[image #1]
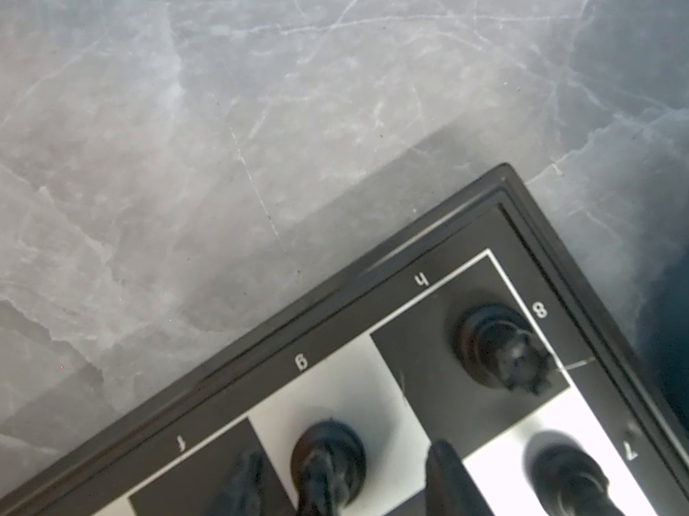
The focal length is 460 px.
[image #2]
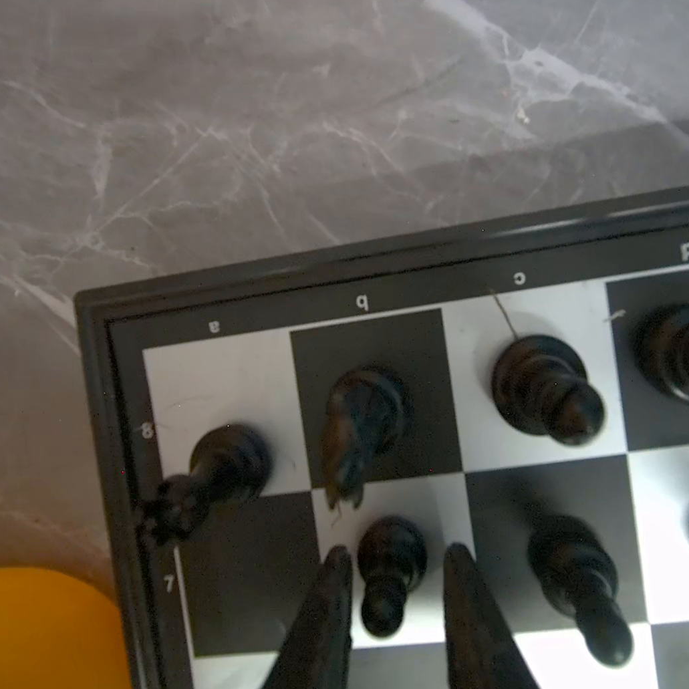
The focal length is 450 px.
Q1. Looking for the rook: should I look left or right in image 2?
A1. left

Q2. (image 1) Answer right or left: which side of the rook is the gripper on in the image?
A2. left

